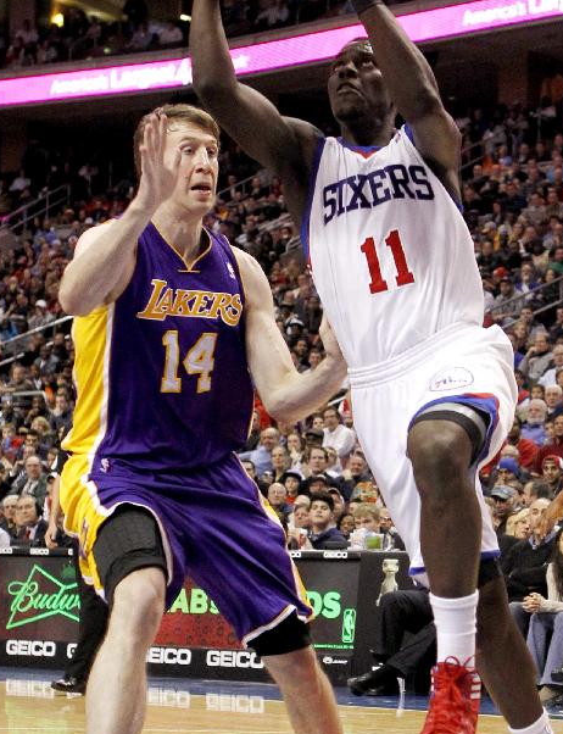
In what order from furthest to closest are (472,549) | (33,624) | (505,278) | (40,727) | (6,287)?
(6,287) → (505,278) → (33,624) → (40,727) → (472,549)

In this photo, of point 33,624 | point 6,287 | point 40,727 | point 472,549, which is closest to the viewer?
point 472,549

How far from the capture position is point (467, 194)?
22.8 m

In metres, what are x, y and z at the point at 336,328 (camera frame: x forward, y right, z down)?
(4.48, 0.16, -0.11)

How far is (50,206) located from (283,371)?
2878 cm

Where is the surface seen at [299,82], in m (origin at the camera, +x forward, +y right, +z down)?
(30.64, 0.36, -5.76)

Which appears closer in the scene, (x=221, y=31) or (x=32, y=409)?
(x=221, y=31)

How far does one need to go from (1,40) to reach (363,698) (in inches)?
1050

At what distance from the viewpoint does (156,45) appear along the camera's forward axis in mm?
30776

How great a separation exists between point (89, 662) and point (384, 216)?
284 inches

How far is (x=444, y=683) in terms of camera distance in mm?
3943

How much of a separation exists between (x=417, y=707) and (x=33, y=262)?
64.0ft

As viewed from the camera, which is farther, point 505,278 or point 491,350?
point 505,278

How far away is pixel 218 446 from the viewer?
4.64m

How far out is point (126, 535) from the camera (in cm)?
426

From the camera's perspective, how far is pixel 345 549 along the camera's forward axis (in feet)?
40.6

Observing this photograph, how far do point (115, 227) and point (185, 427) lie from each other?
2.24 ft

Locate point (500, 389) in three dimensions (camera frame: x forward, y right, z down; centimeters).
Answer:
(419, 61, 6)

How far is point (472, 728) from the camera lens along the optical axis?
154 inches

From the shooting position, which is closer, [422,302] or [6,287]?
[422,302]

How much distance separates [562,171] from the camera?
21990 mm

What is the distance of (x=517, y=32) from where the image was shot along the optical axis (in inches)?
1041

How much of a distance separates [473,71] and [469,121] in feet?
9.52
